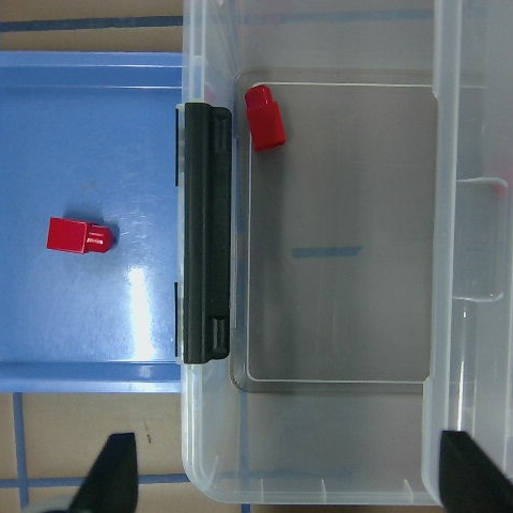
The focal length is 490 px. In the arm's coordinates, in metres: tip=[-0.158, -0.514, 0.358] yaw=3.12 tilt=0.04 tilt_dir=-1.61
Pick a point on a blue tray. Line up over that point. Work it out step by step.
Blue tray: at (56, 134)
Where the gripper would land: (265, 291)
Error right in the picture: about -0.212 m
Error up in the picture: about 0.163 m
Picture right, in the arm's axes = (cos(yaw), sin(yaw)) = (cos(3.12), sin(3.12)) = (-1.000, 0.022)
Picture up, in the arm's axes = (-sin(yaw), cos(yaw)) = (-0.022, -1.000)
Move = error right * picture right + error up * picture up = -0.212 * (-1.000, 0.022) + 0.163 * (-0.022, -1.000) = (0.208, -0.168) m
Target = tip + move = (-0.158, -0.514) + (0.208, -0.168) = (0.050, -0.682) m
Length of the move = sqrt(0.208^2 + (-0.168)^2) = 0.267 m
Lined up before the move (within 0.02 m)? 0.267 >= 0.02, so no
